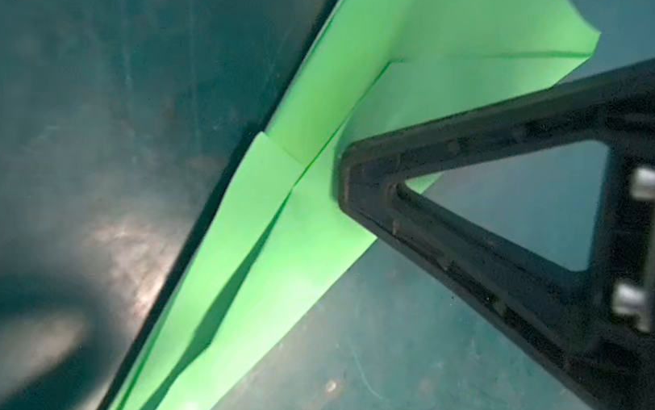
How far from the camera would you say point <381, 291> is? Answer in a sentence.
In this image, the depth of point <381, 291> is roughly 168 mm.
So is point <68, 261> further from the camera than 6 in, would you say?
nope
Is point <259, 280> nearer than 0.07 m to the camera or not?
nope
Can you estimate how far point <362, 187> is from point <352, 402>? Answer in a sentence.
As the crow flies, point <352, 402> to point <362, 187> is 63 mm.
